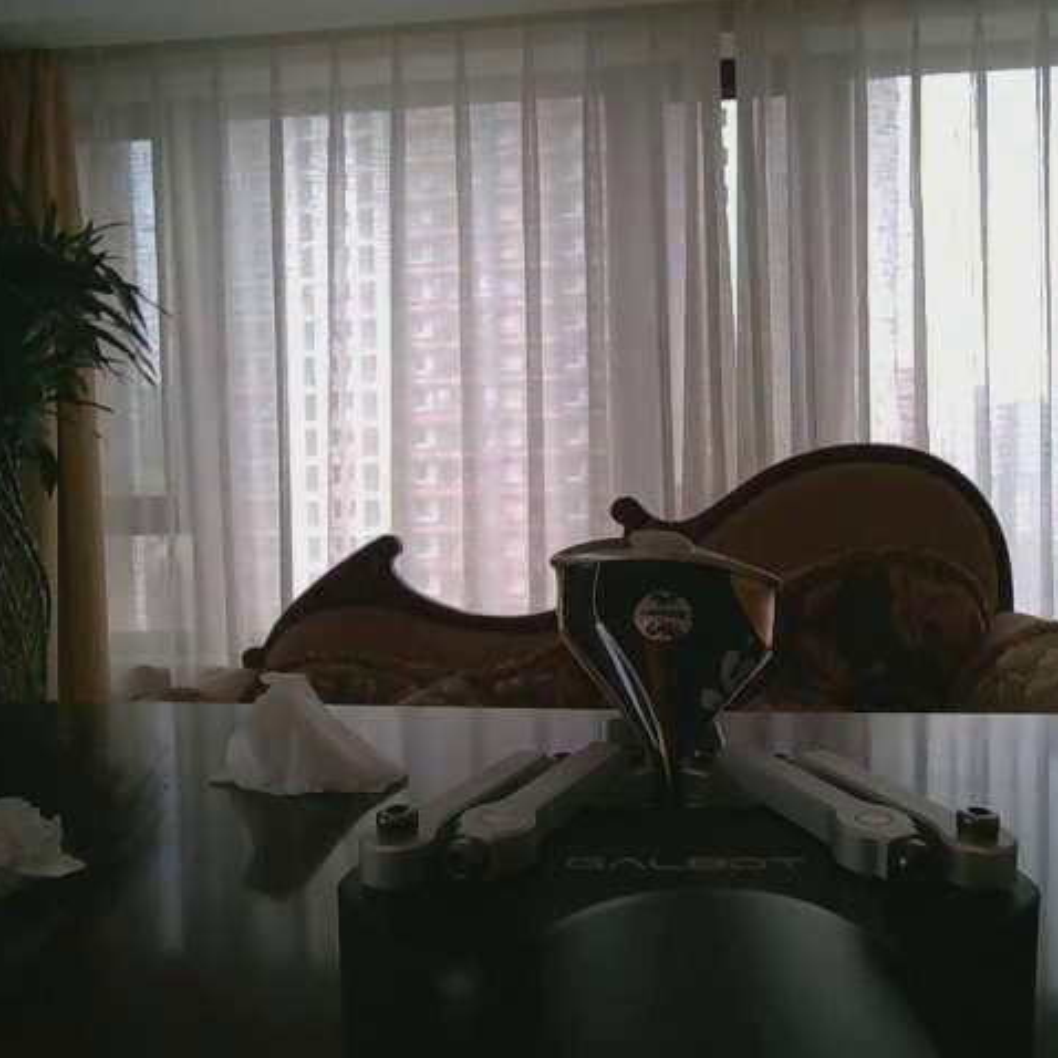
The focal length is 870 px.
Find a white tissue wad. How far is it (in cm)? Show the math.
Pixel: (286, 749)
Edges: (242, 722), (403, 776)
Size in the image = √((403 - 242)² + (776 - 722)²) = 170 px
Real size ≈ 9.5 cm
Depth = focal length · real size / size in the image = 870 · 9.5 / 170 = 48.6 cm
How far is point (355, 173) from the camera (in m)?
2.523
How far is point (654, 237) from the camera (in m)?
2.442
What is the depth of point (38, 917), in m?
0.328
